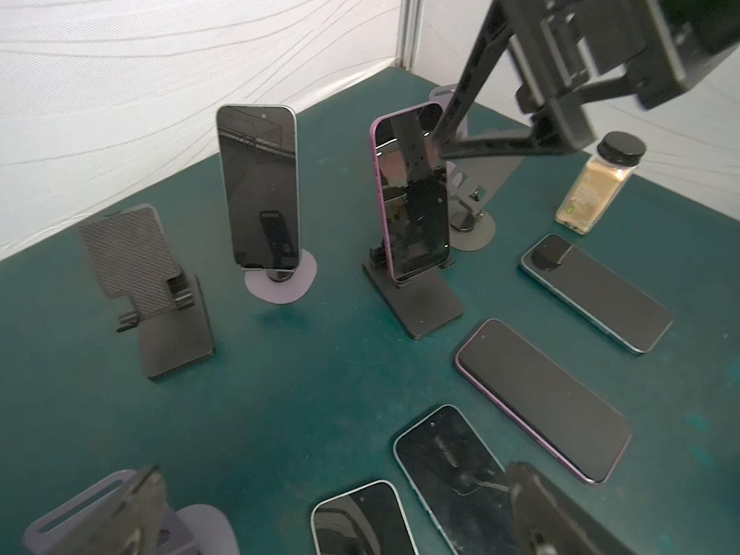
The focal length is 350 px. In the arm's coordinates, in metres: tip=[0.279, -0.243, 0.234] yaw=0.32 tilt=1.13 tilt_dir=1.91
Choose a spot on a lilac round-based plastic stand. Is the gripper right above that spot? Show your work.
Lilac round-based plastic stand: pixel (273, 292)
Going straight down, the gripper lands at: (340, 548)
Error right in the picture ≈ -0.073 m
Error up in the picture ≈ 0.230 m
Picture right, in the arm's axes = (cos(yaw), sin(yaw)) = (cos(0.32), sin(0.32)) = (0.949, 0.315)
Picture up, in the arm's axes = (-sin(yaw), cos(yaw)) = (-0.315, 0.949)
Move = error right × picture right + error up × picture up = -0.073 × (0.949, 0.315) + 0.230 × (-0.315, 0.949) = (-0.142, 0.195) m
Target = tip + move = (0.279, -0.243) + (-0.142, 0.195) = (0.137, -0.048) m
Distance to move = √((-0.142)² + 0.195²) = 0.241 m
Lined up (within 0.02 m)? 0.241 ≥ 0.02, so no
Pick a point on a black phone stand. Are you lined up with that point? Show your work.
Black phone stand: pixel (423, 303)
Going straight down, the gripper lands at: (340, 548)
Error right in the picture ≈ 0.096 m
Error up in the picture ≈ 0.207 m
Picture right, in the arm's axes = (cos(yaw), sin(yaw)) = (cos(0.32), sin(0.32)) = (0.949, 0.315)
Picture up, in the arm's axes = (-sin(yaw), cos(yaw)) = (-0.315, 0.949)
Move = error right × picture right + error up × picture up = 0.096 × (0.949, 0.315) + 0.207 × (-0.315, 0.949) = (0.026, 0.227) m
Target = tip + move = (0.279, -0.243) + (0.026, 0.227) = (0.305, -0.016) m
Distance to move = √(0.026² + 0.227²) = 0.228 m
Lined up (within 0.02 m)? 0.228 ≥ 0.02, so no
